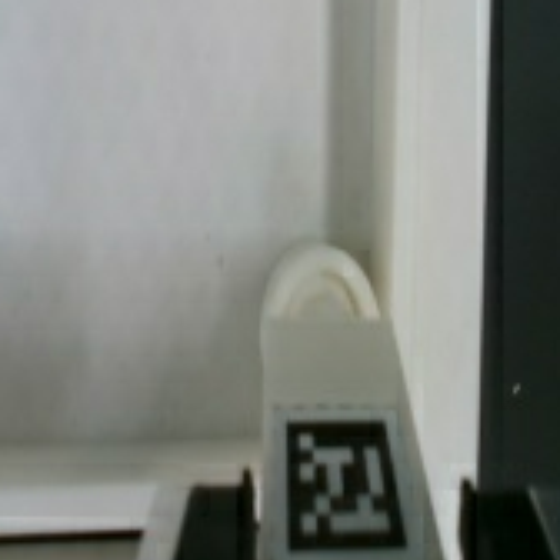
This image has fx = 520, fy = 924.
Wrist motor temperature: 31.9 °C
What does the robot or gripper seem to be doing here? Holding a tagged tool in a white tray
How far away from the viewer does the spot at 321,291 sit? It's about 154 mm away.
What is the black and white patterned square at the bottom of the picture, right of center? A fiducial marker tag
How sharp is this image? It is rather soft and blurry, with little fine detail.
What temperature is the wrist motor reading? The wrist motor is reading 31.9 °C.
Pixel 165,438 is how far from the camera? Maybe 165 mm.
Next, the distance between the spot at 321,291 and pixel 45,78. They're about 87 mm apart.
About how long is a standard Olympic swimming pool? 50 meters
